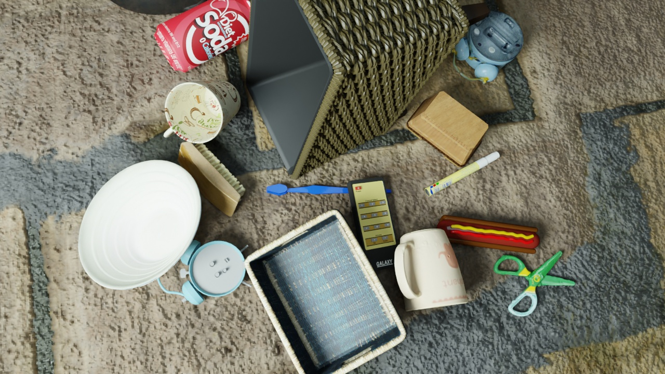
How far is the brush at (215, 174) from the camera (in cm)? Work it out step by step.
Edge pixels: (180, 145), (237, 205)
Actual size across the view ≈ 11.9 cm
Size in pixels = √((237 - 180)² + (205 - 145)²) = 83 px
Focal length ≈ 480 px
Distance = focal length · actual size / size in pixels = 480 · 11.9 / 83 = 68.8 cm
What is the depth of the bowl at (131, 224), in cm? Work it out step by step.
Edge pixels: (141, 161), (140, 286)
Actual size across the view ≈ 16.6 cm
Size in pixels = √((141 - 140)² + (286 - 161)²) = 125 px
Distance = focal length · actual size / size in pixels = 480 · 16.6 / 125 = 63.7 cm
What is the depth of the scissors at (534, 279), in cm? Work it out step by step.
Edge pixels: (507, 308), (575, 284)
Actual size across the view ≈ 10.7 cm
Size in pixels = √((575 - 507)² + (308 - 284)²) = 72 px
Distance = focal length · actual size / size in pixels = 480 · 10.7 / 72 = 71.3 cm
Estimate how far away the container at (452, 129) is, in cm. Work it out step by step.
Edge pixels: (419, 106), (475, 149)
Actual size across the view ≈ 10.8 cm
Size in pixels = √((475 - 419)² + (149 - 106)²) = 71 px
Distance = focal length · actual size / size in pixels = 480 · 10.8 / 71 = 73.0 cm
